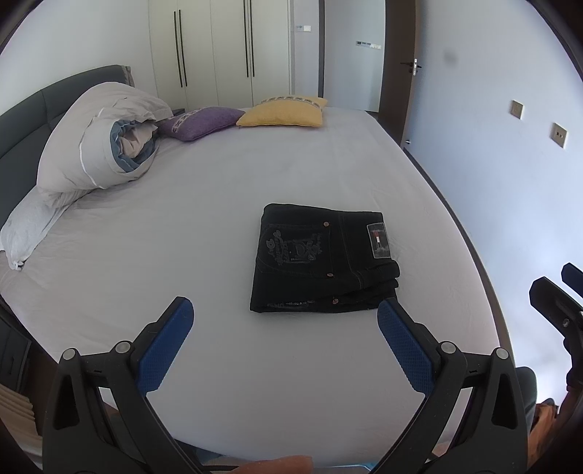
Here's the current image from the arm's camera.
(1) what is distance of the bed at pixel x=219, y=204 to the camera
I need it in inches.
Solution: 24.4 inches.
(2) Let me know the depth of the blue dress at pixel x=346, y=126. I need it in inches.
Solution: Not visible.
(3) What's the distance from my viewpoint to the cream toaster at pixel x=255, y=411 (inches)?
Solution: Not in the image.
